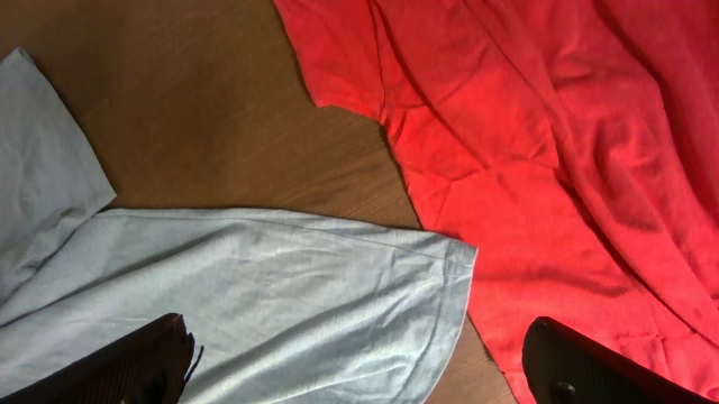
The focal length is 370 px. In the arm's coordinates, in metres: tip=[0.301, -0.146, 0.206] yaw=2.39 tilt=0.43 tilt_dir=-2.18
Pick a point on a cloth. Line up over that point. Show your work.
Cloth: at (543, 100)
Spot straight below the gripper: (374, 241)
Error right in the image ≈ 0.132 m
Error up in the image ≈ 0.115 m
Image right, in the arm's axes = (cos(yaw), sin(yaw)) = (cos(2.39), sin(2.39)) = (-0.731, 0.683)
Image up, in the arm's axes = (-sin(yaw), cos(yaw)) = (-0.683, -0.731)
Move = error right × image right + error up × image up = 0.132 × (-0.731, 0.683) + 0.115 × (-0.683, -0.731) = (-0.175, 0.006) m
Target = tip + move = (0.301, -0.146) + (-0.175, 0.006) = (0.126, -0.140) m
Length of the move = √((-0.175)² + 0.006²) = 0.175 m
Lined up already (within 0.02 m)? 0.175 ≥ 0.02, so no
